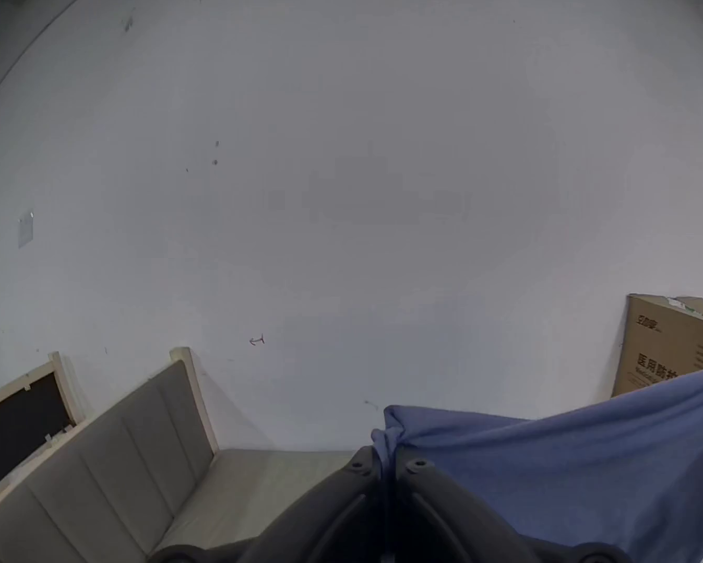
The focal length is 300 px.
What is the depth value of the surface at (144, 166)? 82.8 centimetres
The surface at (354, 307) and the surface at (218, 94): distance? 80.2 centimetres
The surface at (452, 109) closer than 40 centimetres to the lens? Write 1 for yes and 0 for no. 0
